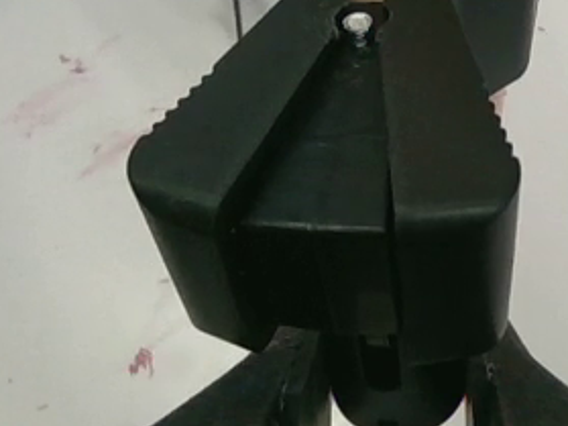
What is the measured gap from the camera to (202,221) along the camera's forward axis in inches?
3.06

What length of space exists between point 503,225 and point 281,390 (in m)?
0.038

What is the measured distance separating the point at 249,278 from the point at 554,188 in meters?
0.437

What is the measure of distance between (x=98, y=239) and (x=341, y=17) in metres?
0.426

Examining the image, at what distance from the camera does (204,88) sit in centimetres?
9.0

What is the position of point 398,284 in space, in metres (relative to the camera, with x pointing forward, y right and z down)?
(0.081, 0.012, 0.007)

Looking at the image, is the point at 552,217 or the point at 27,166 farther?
the point at 27,166

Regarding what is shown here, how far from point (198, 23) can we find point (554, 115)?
265mm

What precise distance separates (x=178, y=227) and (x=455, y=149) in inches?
1.10

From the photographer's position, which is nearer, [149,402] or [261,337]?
[261,337]

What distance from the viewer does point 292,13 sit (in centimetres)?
10.0

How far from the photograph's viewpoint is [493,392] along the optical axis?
93mm

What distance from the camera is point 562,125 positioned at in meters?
0.512

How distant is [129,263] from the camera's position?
49.6 centimetres

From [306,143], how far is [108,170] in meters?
0.463

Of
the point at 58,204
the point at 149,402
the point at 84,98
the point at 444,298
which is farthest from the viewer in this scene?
the point at 84,98

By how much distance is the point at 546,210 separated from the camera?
0.478m

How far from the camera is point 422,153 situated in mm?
79

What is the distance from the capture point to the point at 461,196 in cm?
7.4

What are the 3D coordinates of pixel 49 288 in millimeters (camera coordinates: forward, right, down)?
(494, -132, 43)

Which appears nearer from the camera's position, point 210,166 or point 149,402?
point 210,166

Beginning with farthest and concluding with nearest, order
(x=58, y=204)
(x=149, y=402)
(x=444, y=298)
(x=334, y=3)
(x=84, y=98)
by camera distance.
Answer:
(x=84, y=98) → (x=58, y=204) → (x=149, y=402) → (x=334, y=3) → (x=444, y=298)

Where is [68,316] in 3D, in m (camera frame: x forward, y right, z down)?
(0.482, -0.119, 0.059)
